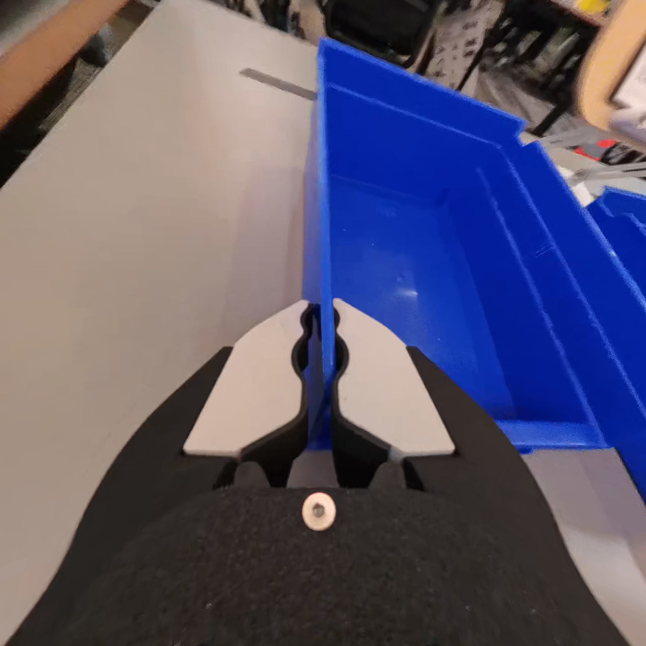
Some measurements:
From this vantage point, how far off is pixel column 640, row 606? approx. 7.4 inches
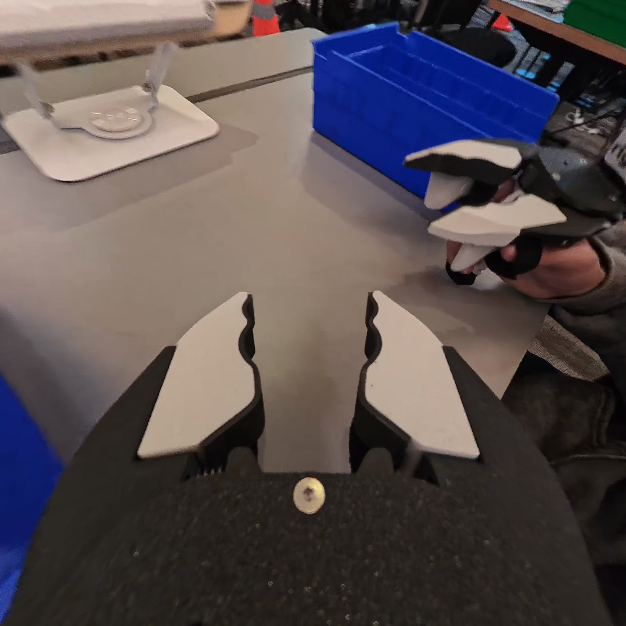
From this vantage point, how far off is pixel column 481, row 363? approx. 10.3 inches
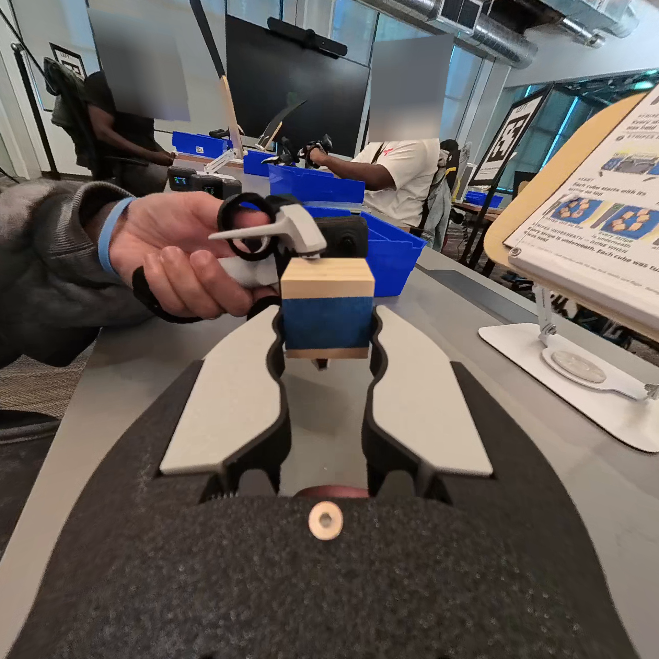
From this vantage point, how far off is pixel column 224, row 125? approx. 157.3 inches
